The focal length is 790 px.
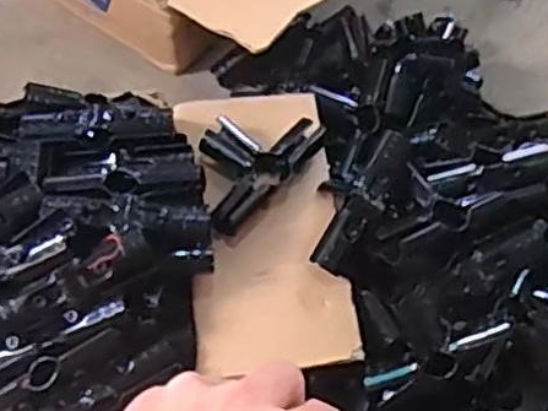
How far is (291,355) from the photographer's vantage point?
0.65 m

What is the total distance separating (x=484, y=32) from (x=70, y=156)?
0.52 metres

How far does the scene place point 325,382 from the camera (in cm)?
68.3

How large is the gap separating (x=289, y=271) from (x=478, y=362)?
17.0cm

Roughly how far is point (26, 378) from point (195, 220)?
0.18 metres

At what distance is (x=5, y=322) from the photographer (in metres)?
0.60

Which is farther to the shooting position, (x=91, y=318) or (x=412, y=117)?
(x=412, y=117)

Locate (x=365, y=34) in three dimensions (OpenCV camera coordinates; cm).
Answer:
(10.2, -19.1, 87.7)

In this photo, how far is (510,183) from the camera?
721mm

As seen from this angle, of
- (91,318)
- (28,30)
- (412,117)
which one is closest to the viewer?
(91,318)

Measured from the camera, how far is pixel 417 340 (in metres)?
0.64

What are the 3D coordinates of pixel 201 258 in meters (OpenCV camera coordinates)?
(-0.058, 0.042, 0.637)

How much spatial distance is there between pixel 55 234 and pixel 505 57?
0.57 m

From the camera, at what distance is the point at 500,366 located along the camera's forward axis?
0.65 metres

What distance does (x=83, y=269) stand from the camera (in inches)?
23.47

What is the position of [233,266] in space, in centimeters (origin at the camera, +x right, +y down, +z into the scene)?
(-3.5, 5.2, 67.4)

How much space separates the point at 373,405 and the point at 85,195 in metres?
0.29

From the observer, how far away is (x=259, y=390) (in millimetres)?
316

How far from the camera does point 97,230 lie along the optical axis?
61.2 cm

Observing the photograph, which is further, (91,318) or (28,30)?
(28,30)

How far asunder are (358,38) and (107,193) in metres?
0.36

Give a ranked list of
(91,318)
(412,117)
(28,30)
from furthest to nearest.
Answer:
(28,30) > (412,117) > (91,318)
